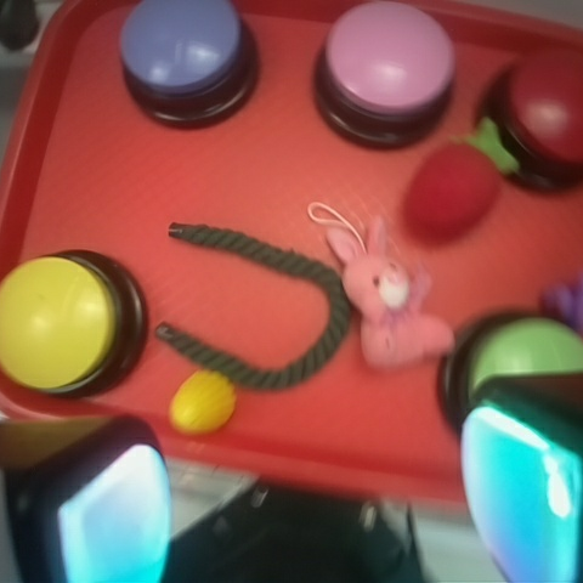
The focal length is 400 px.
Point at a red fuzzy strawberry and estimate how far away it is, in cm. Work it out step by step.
Position in the image: (454, 187)
Opposite edges: (436, 151), (480, 218)
Size in the image = sqrt((480 - 436)**2 + (218 - 151)**2) = 80 px
Actual size ~ 4.2 cm
Distance from the camera = focal length * actual size / size in the image = 400 * 4.2 / 80 = 21.0 cm
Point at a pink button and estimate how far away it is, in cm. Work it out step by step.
Position in the image: (390, 55)
Opposite edges: (327, 57), (453, 57)
Size in the image = 453 - 327 = 126 px
Actual size ~ 7.1 cm
Distance from the camera = focal length * actual size / size in the image = 400 * 7.1 / 126 = 22.5 cm
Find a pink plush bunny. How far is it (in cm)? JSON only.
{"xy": [401, 337], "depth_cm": 20.5}
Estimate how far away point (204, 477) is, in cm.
23.0
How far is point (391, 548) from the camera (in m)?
0.21
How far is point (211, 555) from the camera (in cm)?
21.1
